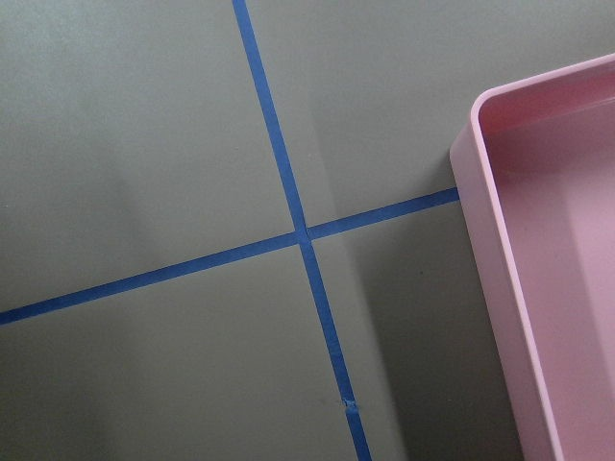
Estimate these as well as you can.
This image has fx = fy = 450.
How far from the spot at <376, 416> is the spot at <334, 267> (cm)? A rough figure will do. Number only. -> 12
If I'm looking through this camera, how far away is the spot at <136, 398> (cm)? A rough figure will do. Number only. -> 36
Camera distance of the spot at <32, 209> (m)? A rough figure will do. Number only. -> 0.36
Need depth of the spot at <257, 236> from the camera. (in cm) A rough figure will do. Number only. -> 34
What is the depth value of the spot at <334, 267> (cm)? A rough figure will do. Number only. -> 34
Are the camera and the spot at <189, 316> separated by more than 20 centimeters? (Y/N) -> Y
